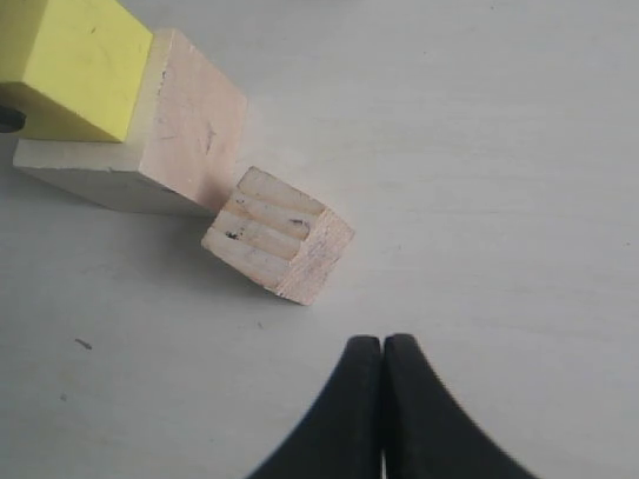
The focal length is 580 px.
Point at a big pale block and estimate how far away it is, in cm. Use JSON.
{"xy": [178, 122], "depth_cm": 30.6}
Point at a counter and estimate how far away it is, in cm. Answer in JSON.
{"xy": [565, 194], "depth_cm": 30.2}
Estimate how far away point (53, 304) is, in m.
0.373
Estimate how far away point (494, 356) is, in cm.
28.9
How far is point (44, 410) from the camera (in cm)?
35.4
